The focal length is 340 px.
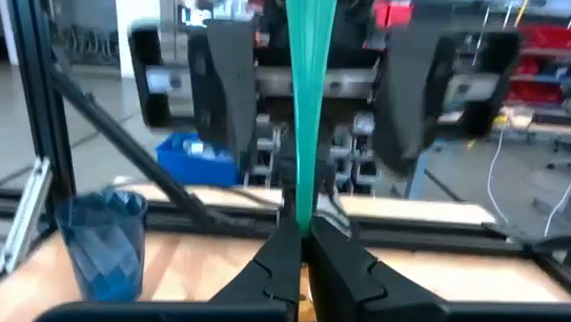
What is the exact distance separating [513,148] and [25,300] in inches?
200.51

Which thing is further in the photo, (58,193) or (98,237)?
(58,193)

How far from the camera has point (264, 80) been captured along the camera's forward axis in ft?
0.561

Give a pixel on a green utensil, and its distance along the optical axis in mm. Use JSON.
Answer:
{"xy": [309, 97], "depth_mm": 93}

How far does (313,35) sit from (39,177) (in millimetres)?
506

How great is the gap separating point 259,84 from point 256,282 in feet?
0.411

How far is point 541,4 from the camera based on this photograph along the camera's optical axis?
432.4cm

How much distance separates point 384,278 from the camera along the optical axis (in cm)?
6.6

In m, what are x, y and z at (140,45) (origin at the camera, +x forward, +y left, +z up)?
(0.163, 0.071, 0.056)

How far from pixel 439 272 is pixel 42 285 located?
20.23 inches

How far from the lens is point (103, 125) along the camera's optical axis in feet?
1.462

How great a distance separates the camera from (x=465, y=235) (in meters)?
0.561

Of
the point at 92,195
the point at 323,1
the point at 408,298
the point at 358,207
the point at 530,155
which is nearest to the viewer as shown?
the point at 408,298

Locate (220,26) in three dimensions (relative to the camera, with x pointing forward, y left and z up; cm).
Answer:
(15.1, 2.9, 5.9)

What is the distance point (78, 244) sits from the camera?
0.321 meters

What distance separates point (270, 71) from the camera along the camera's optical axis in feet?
0.561

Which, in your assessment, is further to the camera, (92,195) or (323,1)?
(92,195)

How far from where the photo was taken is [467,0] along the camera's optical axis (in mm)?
4276

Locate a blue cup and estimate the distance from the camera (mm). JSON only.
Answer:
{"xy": [102, 243], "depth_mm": 326}
